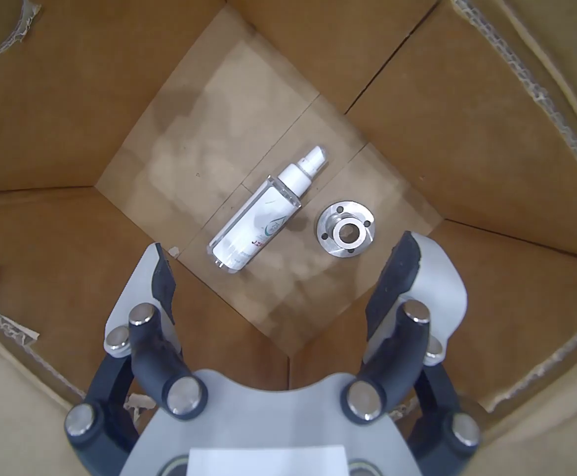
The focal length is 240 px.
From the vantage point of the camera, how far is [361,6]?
0.10m

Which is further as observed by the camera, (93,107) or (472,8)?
(93,107)

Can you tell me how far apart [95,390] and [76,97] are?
0.19 m

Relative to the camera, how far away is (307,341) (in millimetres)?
269

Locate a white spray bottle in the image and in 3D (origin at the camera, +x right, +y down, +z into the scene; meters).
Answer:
[264, 216], at (-0.023, -0.018, 0.205)

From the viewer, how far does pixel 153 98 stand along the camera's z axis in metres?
0.22

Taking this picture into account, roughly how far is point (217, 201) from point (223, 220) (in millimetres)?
21

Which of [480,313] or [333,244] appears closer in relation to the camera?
[480,313]

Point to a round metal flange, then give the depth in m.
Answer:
(347,228), 0.230 m

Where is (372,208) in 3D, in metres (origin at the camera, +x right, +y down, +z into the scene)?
(0.081, -0.029, 0.235)

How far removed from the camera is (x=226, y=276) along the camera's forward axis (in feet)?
0.84

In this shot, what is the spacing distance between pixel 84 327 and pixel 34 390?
38mm

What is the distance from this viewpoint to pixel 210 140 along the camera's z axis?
0.23 m

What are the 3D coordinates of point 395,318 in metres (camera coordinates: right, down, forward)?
(0.034, 0.026, 0.077)

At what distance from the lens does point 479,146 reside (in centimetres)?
11.6

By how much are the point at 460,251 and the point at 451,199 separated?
1.69 inches

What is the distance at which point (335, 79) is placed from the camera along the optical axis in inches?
6.80

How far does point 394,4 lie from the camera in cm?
8.7

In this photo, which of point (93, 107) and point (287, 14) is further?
point (93, 107)
